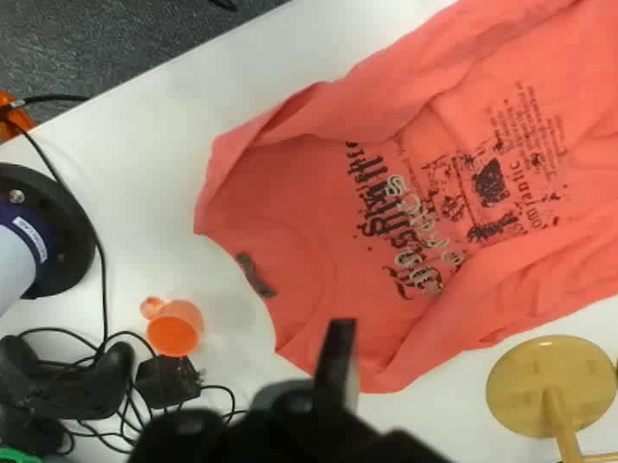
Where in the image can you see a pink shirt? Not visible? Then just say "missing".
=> column 470, row 180
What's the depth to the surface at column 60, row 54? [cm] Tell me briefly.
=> 144.9 centimetres from the camera.
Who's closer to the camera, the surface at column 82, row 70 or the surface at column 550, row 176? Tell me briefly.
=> It looks like the surface at column 550, row 176 is nearer.
